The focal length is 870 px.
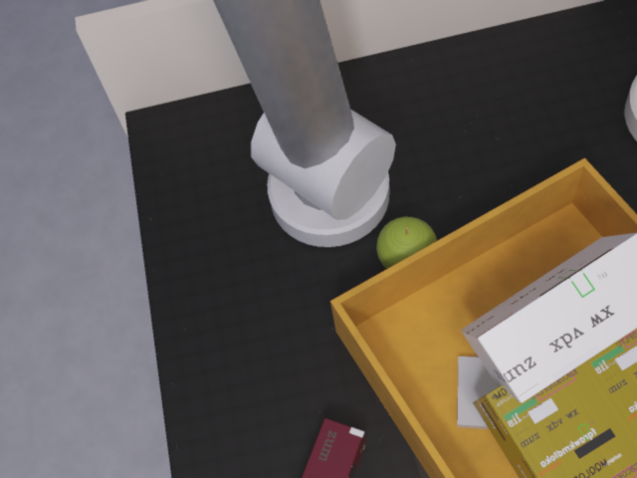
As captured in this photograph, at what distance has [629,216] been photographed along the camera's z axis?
0.861 m

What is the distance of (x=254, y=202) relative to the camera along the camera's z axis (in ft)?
3.277

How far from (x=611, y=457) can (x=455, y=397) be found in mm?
163

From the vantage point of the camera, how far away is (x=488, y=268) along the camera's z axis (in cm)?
92.7

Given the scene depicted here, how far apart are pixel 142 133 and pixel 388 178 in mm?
314

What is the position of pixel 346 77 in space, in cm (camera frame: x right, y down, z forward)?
(3.5, -19.8, 107.4)

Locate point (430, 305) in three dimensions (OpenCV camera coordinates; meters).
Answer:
(0.116, 0.069, 0.912)

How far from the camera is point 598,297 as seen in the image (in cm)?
71.7

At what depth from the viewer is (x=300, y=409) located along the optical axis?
87.5 cm

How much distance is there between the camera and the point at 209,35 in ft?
3.278

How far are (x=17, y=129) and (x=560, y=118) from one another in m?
1.577

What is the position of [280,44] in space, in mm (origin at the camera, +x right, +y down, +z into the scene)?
(-30, -151, 679)

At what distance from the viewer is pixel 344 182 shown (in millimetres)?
862

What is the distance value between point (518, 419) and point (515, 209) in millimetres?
229

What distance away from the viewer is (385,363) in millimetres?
886

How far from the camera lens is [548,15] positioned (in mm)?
1092
